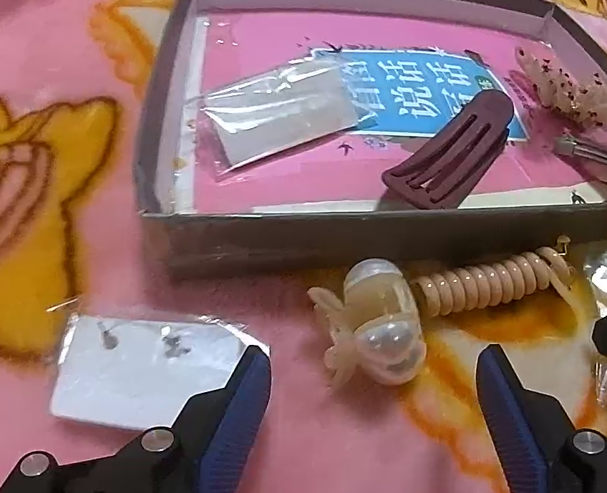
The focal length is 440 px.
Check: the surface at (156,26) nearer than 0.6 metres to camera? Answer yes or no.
yes
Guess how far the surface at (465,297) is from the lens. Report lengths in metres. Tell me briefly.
Looks like 0.160 metres.
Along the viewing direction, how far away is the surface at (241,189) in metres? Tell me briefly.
0.193 metres from the camera.
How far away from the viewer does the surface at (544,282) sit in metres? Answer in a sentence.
The camera is 0.162 metres from the surface at (544,282).
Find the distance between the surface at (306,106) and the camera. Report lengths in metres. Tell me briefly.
Estimated at 0.208 metres.
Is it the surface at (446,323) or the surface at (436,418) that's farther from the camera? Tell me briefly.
the surface at (446,323)
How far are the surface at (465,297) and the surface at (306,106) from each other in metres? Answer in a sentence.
They're about 0.118 metres apart.
